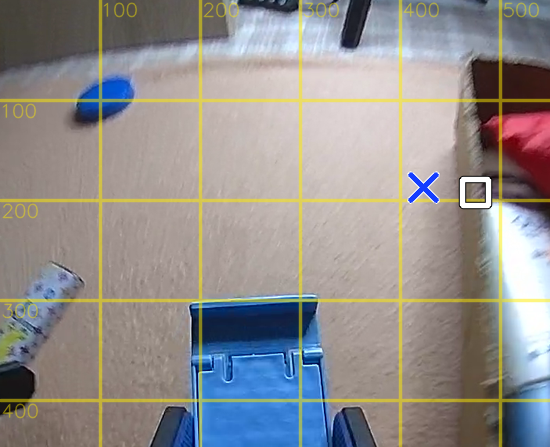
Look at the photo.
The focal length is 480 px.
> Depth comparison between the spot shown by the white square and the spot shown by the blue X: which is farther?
The spot shown by the blue X, by depth.
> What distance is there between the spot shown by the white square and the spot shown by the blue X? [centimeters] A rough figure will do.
They're about 9 cm apart.
